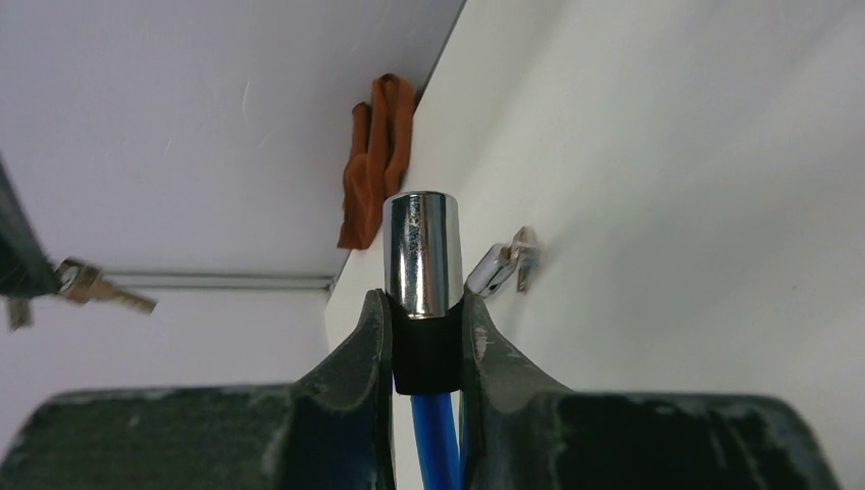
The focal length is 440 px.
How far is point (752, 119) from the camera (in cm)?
18.3
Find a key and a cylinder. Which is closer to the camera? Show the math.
Key: pixel (85, 286), depth ≈ 19.1 cm
Cylinder: pixel (421, 216), depth ≈ 13.2 cm
Comparison: 13.2 < 19.1
Closer: cylinder
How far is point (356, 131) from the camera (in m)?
0.547
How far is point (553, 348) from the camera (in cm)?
27.8
